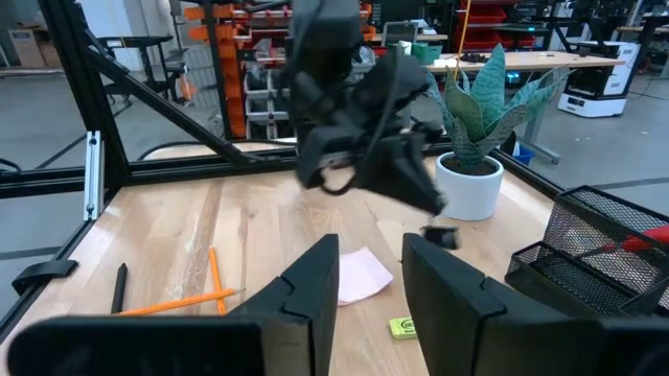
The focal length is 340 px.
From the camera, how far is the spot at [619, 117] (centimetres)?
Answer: Somewhere near 365.8 cm.
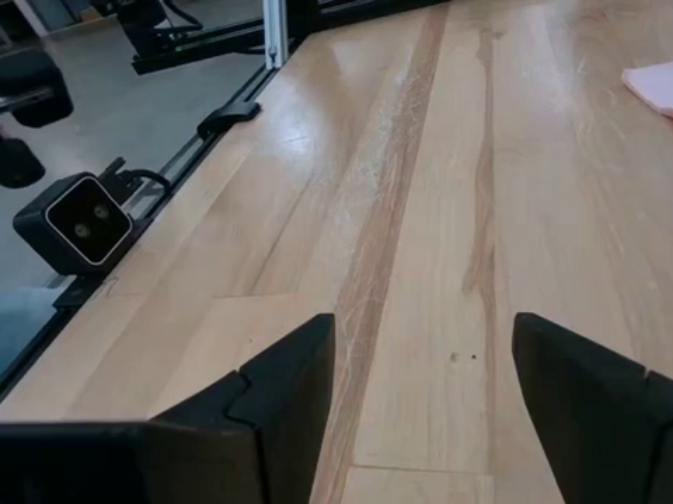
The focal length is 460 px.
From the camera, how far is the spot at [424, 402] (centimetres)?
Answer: Somewhere near 15.8 cm.
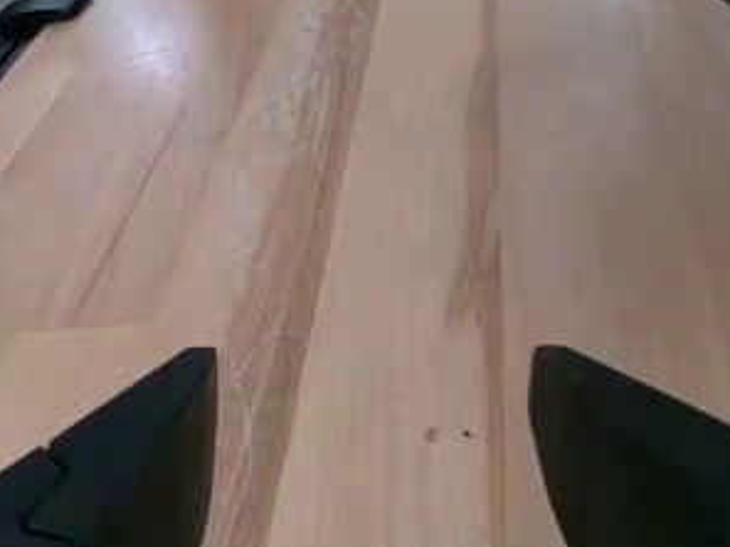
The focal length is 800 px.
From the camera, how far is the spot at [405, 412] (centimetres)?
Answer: Somewhere near 18.1 cm.
